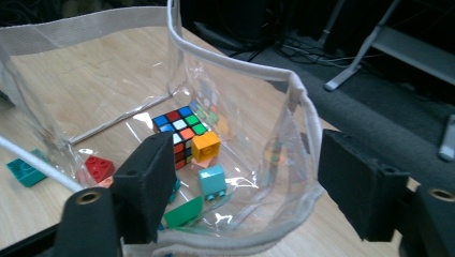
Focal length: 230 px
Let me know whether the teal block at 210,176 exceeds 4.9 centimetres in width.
No.
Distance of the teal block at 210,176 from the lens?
0.297 metres.
